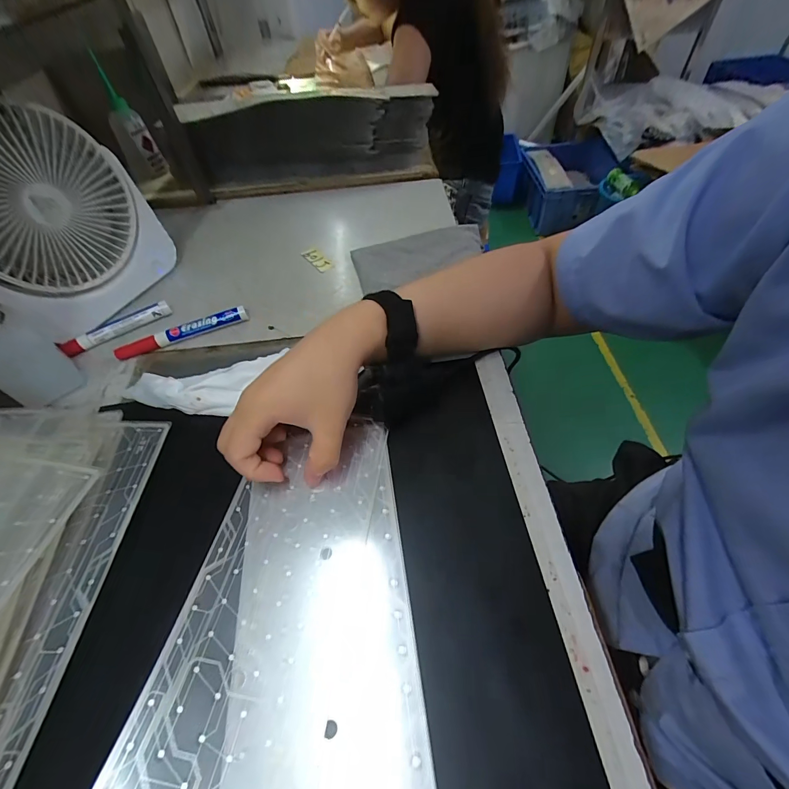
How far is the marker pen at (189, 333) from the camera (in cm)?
40.6
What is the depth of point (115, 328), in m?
0.410
